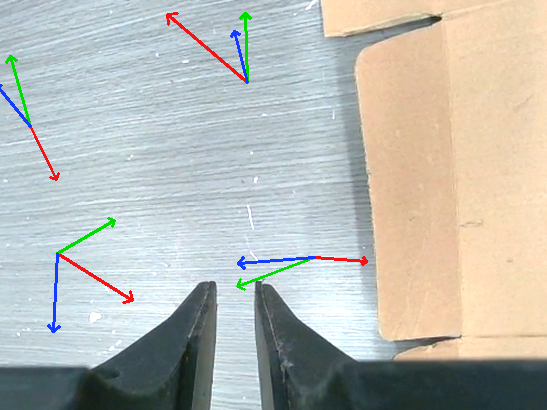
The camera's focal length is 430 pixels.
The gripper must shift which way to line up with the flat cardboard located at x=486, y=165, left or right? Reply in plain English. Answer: Measured against the claw, the flat cardboard located at x=486, y=165 lies right.
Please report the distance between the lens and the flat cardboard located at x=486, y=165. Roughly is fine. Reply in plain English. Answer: The flat cardboard located at x=486, y=165 sits 0.23 m from the camera.
